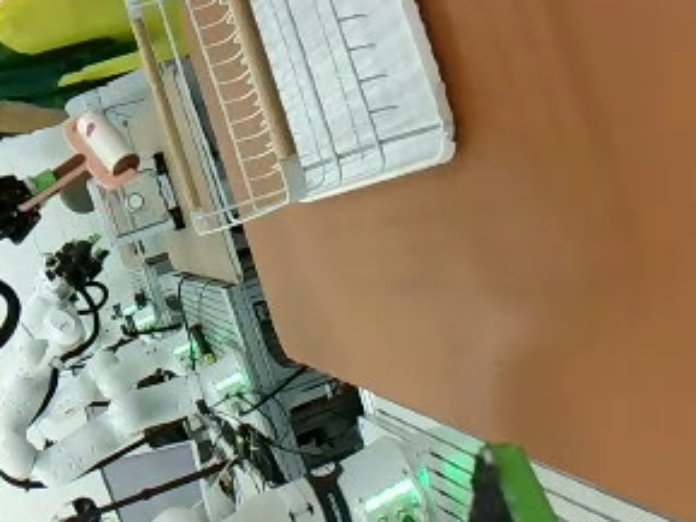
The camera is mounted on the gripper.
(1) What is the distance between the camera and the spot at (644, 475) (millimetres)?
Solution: It's roughly 563 millimetres from the lens.
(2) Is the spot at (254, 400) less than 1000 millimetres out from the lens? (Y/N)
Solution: N
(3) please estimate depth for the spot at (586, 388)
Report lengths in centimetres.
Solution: 60.7 centimetres from the camera.
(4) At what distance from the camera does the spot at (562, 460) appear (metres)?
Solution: The spot at (562, 460) sits about 0.670 metres away.
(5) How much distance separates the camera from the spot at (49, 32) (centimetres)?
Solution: Somewhere near 248.4 centimetres.
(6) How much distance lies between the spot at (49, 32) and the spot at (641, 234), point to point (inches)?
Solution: They're about 92.8 inches apart.
